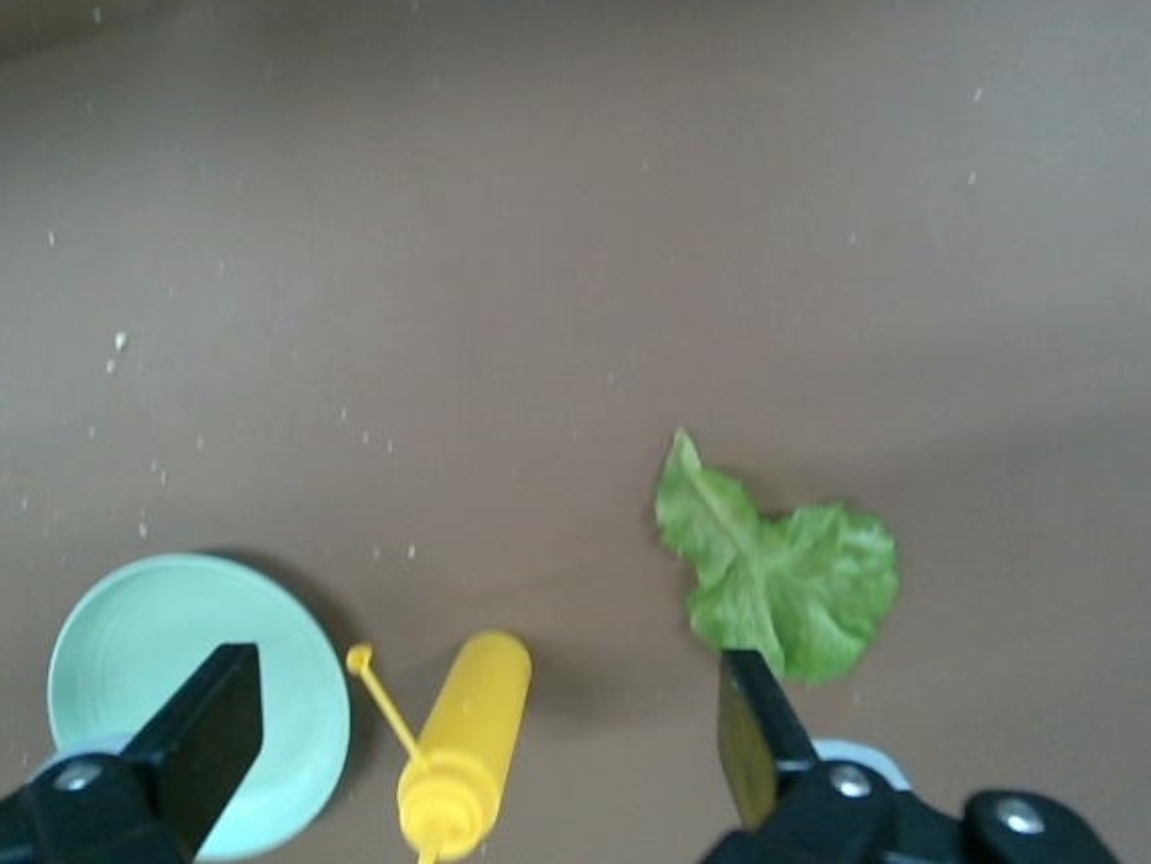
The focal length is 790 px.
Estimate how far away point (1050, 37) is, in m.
0.427
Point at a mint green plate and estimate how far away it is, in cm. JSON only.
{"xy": [146, 626], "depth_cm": 50.1}
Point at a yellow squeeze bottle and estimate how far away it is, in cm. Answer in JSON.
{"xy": [456, 771], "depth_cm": 35.0}
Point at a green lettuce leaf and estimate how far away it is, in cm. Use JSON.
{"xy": [798, 589], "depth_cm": 46.0}
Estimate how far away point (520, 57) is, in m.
0.454
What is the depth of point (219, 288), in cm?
48.4
